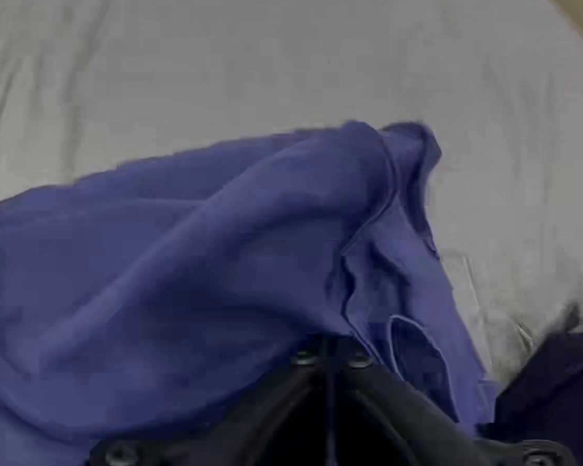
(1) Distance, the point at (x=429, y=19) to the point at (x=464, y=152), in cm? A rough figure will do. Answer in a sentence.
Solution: That's roughly 17 cm.
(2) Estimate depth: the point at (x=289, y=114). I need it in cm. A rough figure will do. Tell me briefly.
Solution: Looks like 17 cm.
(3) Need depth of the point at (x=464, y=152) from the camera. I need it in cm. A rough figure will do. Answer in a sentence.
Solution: The camera is 18 cm from the point at (x=464, y=152).
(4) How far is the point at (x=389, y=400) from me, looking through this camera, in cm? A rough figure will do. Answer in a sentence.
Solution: The point at (x=389, y=400) sits about 7 cm away.
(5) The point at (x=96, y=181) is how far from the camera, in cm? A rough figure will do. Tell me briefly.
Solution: 13 cm.
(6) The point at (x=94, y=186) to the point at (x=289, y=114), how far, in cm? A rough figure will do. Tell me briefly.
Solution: Somewhere around 11 cm.
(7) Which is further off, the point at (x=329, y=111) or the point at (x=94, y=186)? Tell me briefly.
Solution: The point at (x=329, y=111).
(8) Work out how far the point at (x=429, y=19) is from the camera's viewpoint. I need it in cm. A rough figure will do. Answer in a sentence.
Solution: Its depth is about 22 cm.
